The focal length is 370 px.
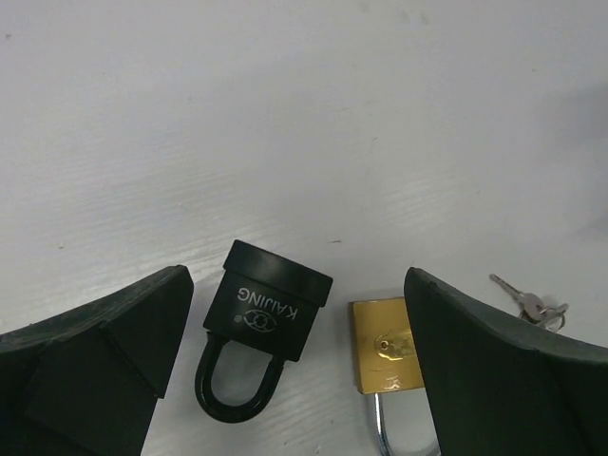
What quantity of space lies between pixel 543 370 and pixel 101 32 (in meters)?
0.269

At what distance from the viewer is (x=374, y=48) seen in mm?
257

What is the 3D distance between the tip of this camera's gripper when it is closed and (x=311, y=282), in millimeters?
45

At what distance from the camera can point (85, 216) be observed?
201 millimetres

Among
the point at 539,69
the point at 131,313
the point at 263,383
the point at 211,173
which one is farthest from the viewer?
the point at 539,69

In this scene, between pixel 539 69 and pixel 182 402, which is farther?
pixel 539 69

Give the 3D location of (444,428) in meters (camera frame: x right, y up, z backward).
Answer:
(0.039, -0.057, -0.106)

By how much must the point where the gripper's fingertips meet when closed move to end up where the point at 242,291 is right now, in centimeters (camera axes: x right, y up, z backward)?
(-2.8, -1.4, -3.8)

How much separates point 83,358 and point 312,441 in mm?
160

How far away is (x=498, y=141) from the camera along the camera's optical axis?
0.867 feet

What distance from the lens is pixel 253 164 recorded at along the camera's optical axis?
22.5cm

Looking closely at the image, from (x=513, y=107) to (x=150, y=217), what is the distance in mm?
262

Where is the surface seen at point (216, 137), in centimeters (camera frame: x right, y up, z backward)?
(-5.5, 5.7, -22.3)

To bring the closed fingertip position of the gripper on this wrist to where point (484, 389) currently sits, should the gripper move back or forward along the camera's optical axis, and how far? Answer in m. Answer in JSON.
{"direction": "back", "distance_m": 0.067}

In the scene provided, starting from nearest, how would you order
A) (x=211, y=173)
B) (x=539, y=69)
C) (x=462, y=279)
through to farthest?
(x=211, y=173), (x=462, y=279), (x=539, y=69)

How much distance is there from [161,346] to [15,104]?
6.99 inches

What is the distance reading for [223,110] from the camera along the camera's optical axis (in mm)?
227

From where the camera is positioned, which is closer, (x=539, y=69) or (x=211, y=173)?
(x=211, y=173)

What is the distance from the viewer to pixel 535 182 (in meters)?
0.264

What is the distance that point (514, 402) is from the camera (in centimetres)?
7.0

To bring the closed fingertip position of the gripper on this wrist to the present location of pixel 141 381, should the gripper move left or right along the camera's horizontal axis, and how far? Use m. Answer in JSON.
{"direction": "left", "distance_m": 0.044}

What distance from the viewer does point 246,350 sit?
20.5 cm

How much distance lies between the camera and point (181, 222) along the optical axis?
0.691 feet

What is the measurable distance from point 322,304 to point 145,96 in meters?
0.159

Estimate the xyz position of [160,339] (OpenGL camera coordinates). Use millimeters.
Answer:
(-48, -35, -121)

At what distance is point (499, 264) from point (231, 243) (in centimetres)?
17.5

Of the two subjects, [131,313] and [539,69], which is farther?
[539,69]
